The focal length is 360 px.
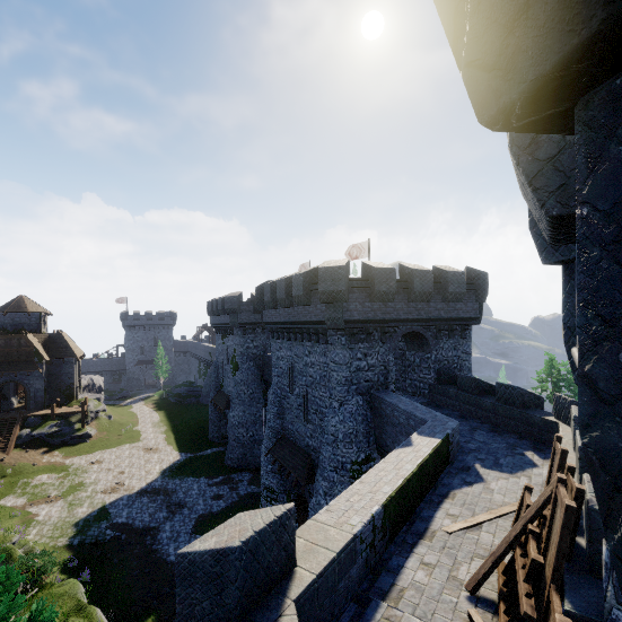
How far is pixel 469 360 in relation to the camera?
22.9 m

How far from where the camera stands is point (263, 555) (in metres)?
4.88

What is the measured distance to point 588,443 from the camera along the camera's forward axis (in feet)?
4.15

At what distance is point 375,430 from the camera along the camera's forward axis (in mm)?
19187

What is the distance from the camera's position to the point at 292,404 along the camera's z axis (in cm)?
2369

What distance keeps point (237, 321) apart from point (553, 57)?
3584 cm

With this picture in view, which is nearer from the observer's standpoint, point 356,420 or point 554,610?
point 554,610

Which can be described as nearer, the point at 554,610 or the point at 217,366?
the point at 554,610

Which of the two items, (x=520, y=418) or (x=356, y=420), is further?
(x=356, y=420)

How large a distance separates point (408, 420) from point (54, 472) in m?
35.0

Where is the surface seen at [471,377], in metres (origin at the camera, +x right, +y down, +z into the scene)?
(7.94, 3.36, 18.36)

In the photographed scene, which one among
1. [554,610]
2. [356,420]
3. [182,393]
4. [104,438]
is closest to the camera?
[554,610]

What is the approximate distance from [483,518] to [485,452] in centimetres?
501

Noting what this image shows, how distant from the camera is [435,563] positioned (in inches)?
283

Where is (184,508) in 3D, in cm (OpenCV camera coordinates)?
(-983, 1535, 2702)

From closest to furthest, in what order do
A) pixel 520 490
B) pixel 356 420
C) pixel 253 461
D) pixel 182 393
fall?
1. pixel 520 490
2. pixel 356 420
3. pixel 253 461
4. pixel 182 393

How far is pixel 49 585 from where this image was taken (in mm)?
16058

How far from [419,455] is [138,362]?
79191 millimetres

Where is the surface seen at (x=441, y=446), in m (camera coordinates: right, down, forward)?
(4.09, 4.29, 11.47)

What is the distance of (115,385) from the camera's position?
3012 inches

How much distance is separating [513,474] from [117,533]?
2491 cm

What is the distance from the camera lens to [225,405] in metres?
37.4

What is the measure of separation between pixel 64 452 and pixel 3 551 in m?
22.7
